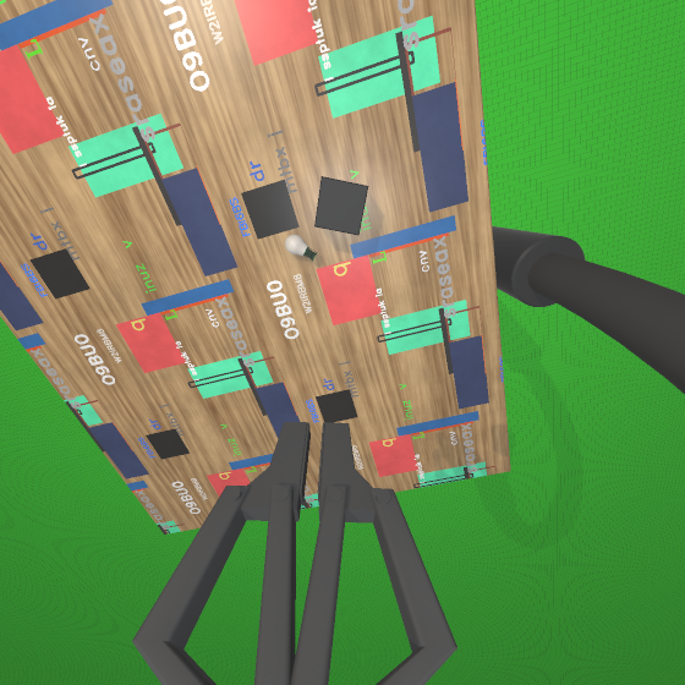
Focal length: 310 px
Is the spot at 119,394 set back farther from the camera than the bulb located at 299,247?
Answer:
yes
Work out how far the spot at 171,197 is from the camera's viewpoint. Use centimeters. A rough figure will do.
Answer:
38 cm
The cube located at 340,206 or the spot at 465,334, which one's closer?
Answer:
the cube located at 340,206
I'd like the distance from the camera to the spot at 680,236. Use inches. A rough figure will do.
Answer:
41 in
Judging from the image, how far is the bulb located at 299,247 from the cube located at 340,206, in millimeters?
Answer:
76 mm
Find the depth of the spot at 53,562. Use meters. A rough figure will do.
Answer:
1.77 m
